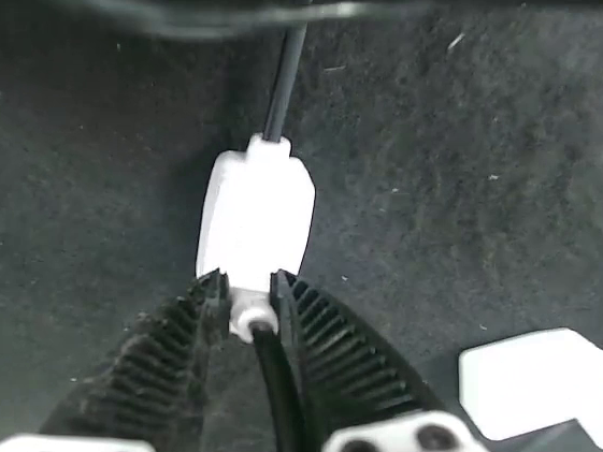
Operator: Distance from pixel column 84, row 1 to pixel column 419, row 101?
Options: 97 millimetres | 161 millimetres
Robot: 97 millimetres
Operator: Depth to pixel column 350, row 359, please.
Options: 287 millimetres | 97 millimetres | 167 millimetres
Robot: 97 millimetres
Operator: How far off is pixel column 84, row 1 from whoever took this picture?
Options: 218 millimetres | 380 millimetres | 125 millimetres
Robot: 125 millimetres
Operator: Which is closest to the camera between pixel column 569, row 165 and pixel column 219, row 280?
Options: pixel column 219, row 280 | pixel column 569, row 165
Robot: pixel column 219, row 280
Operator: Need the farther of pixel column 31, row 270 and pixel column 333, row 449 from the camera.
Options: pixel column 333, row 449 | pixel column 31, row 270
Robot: pixel column 31, row 270
